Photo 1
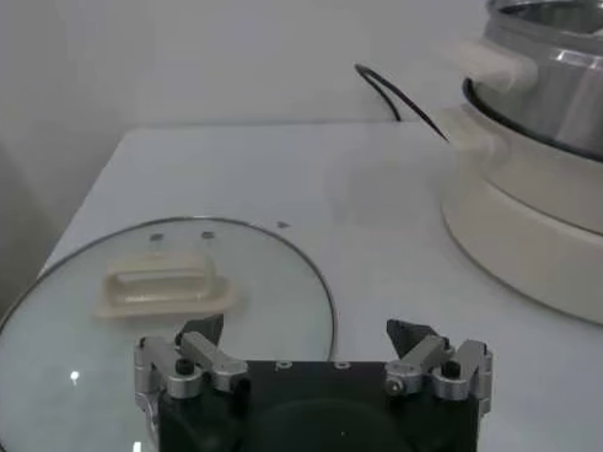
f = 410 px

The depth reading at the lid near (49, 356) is 29.8 cm.
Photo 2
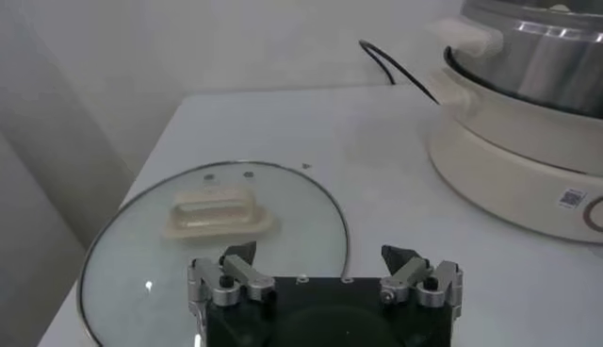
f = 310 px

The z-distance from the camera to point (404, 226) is 35.9 cm.
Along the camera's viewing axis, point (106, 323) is 26.7 cm out.
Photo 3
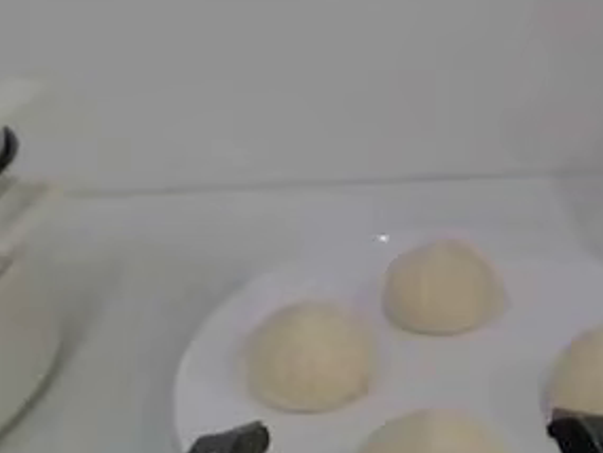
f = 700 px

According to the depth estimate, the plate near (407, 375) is 43.2 cm from the camera.
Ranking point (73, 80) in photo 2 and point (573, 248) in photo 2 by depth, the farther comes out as point (73, 80) in photo 2.
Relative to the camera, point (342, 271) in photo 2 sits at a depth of 30.8 cm.
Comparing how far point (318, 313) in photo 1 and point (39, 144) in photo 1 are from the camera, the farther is point (39, 144) in photo 1.
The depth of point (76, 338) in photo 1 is 31.1 cm.
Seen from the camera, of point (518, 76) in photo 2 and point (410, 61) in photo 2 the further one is point (410, 61) in photo 2.
